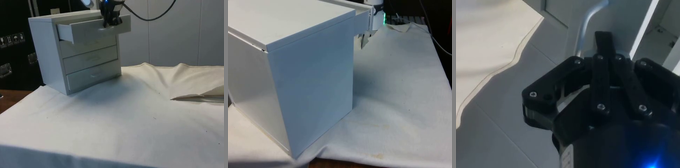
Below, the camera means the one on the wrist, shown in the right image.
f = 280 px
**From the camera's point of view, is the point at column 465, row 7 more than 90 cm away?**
no

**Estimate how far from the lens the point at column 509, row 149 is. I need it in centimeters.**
126.3 cm

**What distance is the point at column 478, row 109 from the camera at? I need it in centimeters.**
135.4 cm

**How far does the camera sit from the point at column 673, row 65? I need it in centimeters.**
36.3 cm

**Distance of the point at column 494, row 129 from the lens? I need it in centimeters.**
130.7 cm

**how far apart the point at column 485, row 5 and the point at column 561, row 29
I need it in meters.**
0.153 m

